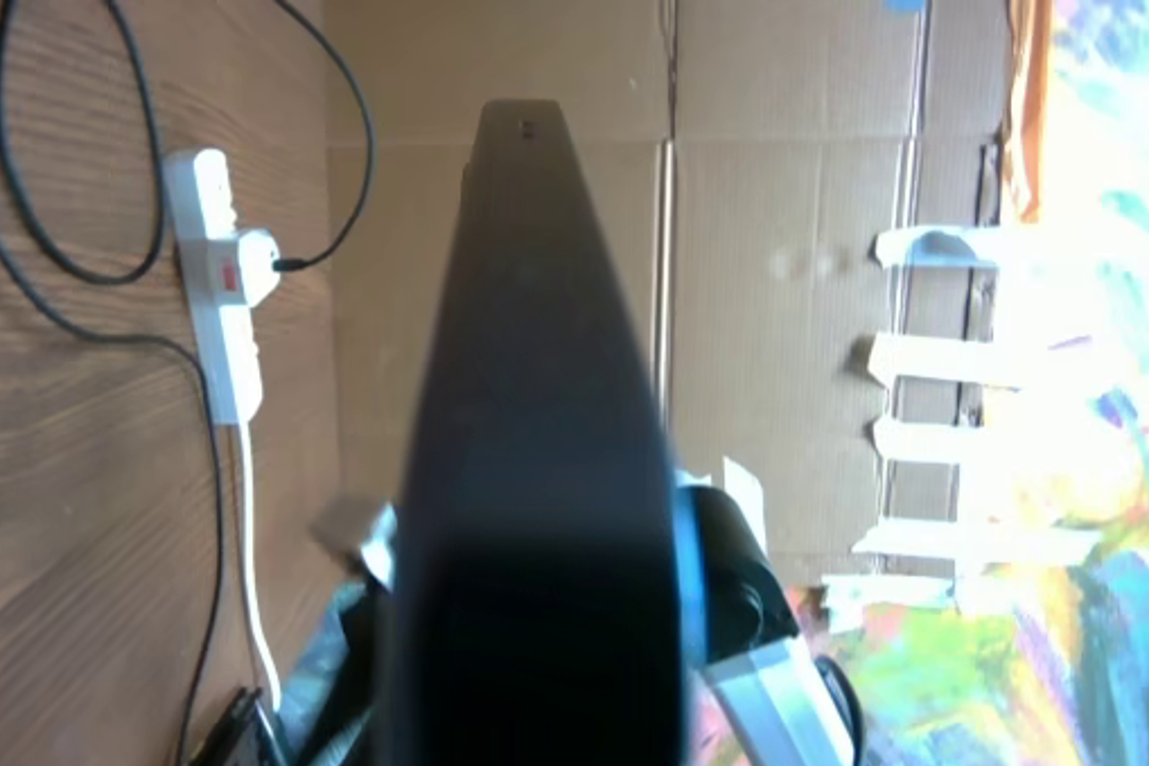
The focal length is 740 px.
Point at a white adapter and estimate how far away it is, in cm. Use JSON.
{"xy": [226, 256], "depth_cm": 50.7}
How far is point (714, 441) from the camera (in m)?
0.992
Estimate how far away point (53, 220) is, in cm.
37.5
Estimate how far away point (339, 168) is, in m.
0.951
